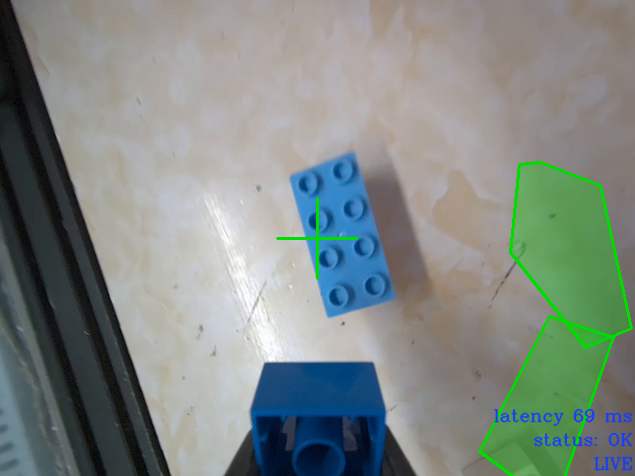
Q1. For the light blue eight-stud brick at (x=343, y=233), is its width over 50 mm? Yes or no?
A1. No

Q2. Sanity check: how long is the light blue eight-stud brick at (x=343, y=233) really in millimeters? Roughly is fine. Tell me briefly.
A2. About 61 mm, I think.

